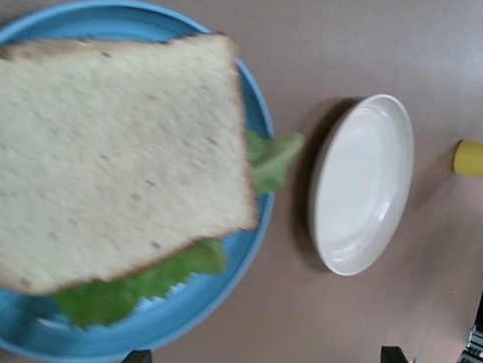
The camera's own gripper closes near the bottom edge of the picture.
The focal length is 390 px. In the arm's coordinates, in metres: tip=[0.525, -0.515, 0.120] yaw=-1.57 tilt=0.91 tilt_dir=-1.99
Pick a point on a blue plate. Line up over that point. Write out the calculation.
Blue plate: pixel (26, 325)
Spot straight below the gripper: (157, 284)
Offset right in the image: about -0.059 m
Offset up in the image: about -0.006 m
Image right, in the arm's axes = (cos(yaw), sin(yaw)) = (cos(-1.57), sin(-1.57)) = (0.001, -1.000)
Image up, in the arm's axes = (-sin(yaw), cos(yaw)) = (1.000, 0.001)
Move = offset right * image right + offset up * image up = -0.059 * (0.001, -1.000) + (-0.006) * (1.000, 0.001) = (-0.006, 0.059) m
Target = tip + move = (0.525, -0.515) + (-0.006, 0.059) = (0.519, -0.456) m
Length of the move = sqrt((-0.006)^2 + 0.059^2) = 0.059 m
Lined up before the move (within 0.02 m)? 0.059 >= 0.02, so no
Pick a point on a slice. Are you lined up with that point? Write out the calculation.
Slice: pixel (109, 162)
Spot straight below the gripper: (157, 284)
Offset right in the image: about -0.018 m
Offset up in the image: about 0.078 m
Image right, in the arm's axes = (cos(yaw), sin(yaw)) = (cos(-1.57), sin(-1.57)) = (0.001, -1.000)
Image up, in the arm's axes = (-sin(yaw), cos(yaw)) = (1.000, 0.001)
Move = offset right * image right + offset up * image up = -0.018 * (0.001, -1.000) + 0.078 * (1.000, 0.001) = (0.078, 0.018) m
Target = tip + move = (0.525, -0.515) + (0.078, 0.018) = (0.603, -0.497) m
Length of the move = sqrt(0.078^2 + 0.018^2) = 0.080 m
Lined up (within 0.02 m)? 0.080 >= 0.02, so no
